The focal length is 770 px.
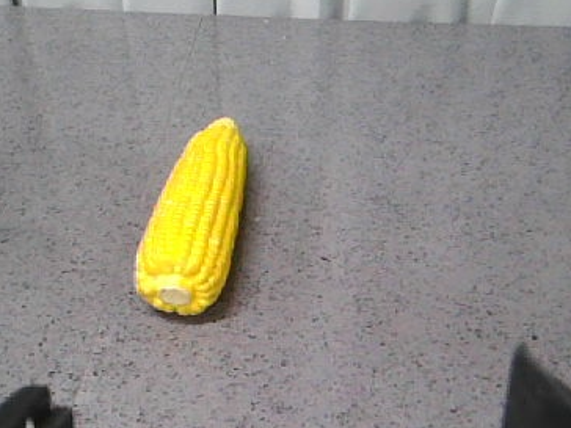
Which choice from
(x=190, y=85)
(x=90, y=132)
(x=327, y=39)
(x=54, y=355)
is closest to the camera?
(x=54, y=355)

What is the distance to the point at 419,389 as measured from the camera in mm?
392

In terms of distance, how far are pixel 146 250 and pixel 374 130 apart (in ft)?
0.799

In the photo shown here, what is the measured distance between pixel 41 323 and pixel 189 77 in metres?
0.296

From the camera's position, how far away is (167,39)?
0.710 m

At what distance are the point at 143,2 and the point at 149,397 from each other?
0.483 metres

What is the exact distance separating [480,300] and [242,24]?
40.3 centimetres

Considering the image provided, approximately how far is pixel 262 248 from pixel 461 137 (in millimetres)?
199

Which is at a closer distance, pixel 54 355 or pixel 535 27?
pixel 54 355

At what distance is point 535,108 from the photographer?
62.3 centimetres

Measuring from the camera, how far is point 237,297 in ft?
1.448

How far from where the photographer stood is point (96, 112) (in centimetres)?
60.2

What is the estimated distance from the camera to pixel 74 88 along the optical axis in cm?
63.1

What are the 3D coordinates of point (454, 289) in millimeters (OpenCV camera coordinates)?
(98, 44, 452)

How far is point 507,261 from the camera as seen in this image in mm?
473

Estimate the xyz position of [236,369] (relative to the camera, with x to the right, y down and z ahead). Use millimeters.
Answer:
(-26, 80, 399)

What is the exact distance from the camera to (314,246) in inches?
18.86

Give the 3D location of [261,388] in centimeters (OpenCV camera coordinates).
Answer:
(-1.2, 8.8, 38.9)

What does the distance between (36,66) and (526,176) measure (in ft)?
1.348

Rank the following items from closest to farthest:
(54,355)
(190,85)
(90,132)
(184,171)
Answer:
1. (54,355)
2. (184,171)
3. (90,132)
4. (190,85)

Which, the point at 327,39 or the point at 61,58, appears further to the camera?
the point at 327,39

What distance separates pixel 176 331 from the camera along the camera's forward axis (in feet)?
1.374

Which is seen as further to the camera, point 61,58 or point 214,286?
point 61,58
